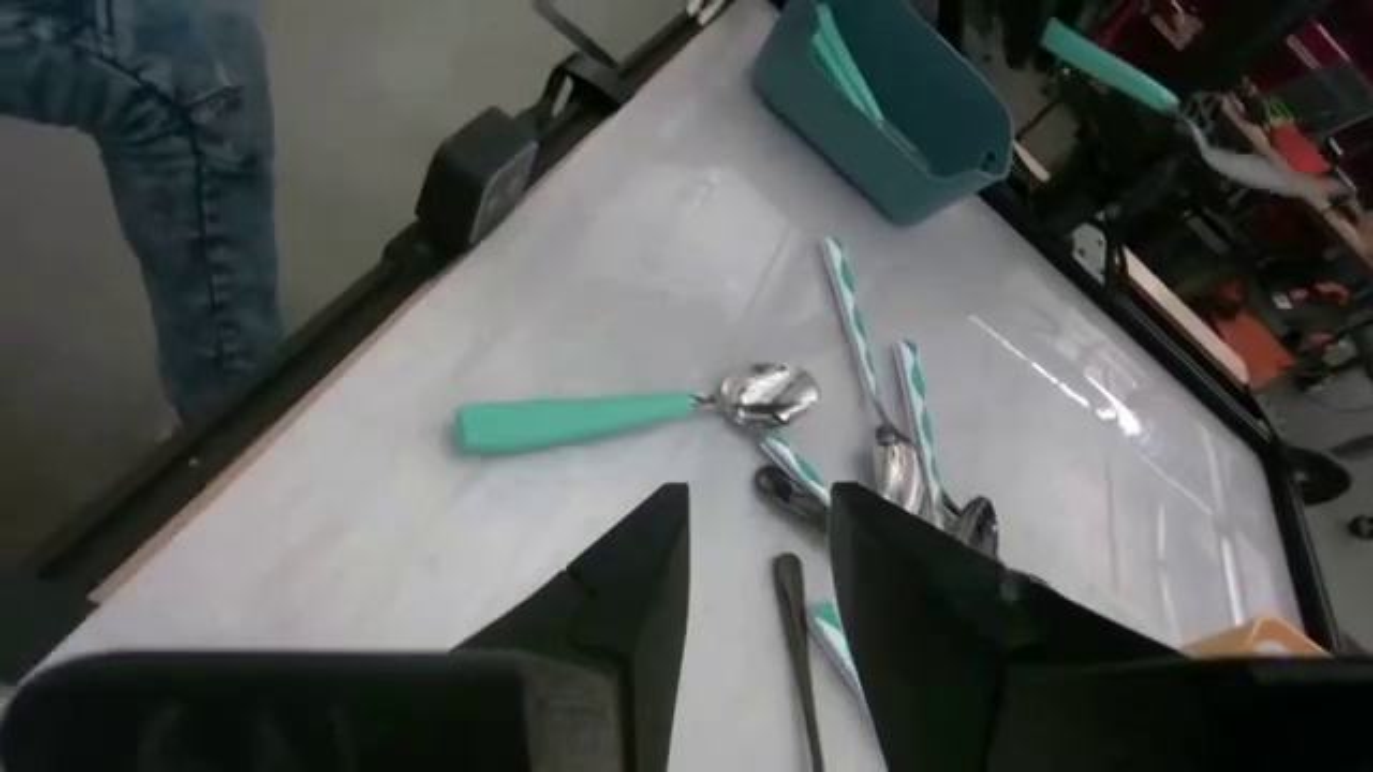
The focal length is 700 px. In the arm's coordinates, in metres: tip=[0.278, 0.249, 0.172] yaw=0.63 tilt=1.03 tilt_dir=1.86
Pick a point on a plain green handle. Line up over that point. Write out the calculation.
Plain green handle: pixel (633, 414)
Going straight down, the gripper lands at: (482, 684)
Offset right in the picture ≈ 0.045 m
Offset up in the picture ≈ 0.112 m
Picture right, in the arm's axes = (cos(yaw), sin(yaw)) = (cos(0.63), sin(0.63)) = (0.808, 0.589)
Picture up, in the arm's axes = (-sin(yaw), cos(yaw)) = (-0.589, 0.808)
Move = offset right × picture right + offset up × picture up = 0.045 × (0.808, 0.589) + 0.112 × (-0.589, 0.808) = (-0.030, 0.117) m
Goal = tip + move = (0.278, 0.249) + (-0.030, 0.117) = (0.248, 0.366) m
Length of the move = √((-0.030)² + 0.117²) = 0.121 m
Lined up to begin with (within 0.02 m)? 0.121 ≥ 0.02, so no
